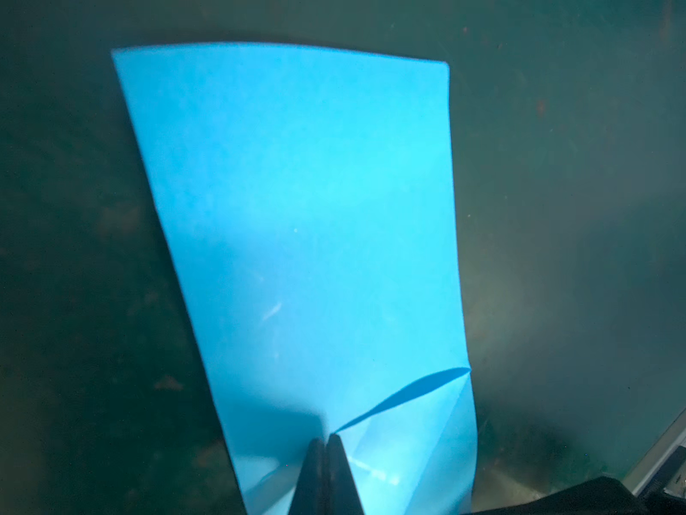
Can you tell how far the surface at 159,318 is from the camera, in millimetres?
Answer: It's 66 mm away.
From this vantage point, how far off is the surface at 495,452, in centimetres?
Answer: Depth: 15 cm.
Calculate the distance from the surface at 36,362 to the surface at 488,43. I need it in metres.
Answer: That's roughly 0.16 m.
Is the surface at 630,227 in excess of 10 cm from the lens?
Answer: yes
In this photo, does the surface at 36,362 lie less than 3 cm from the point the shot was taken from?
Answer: no
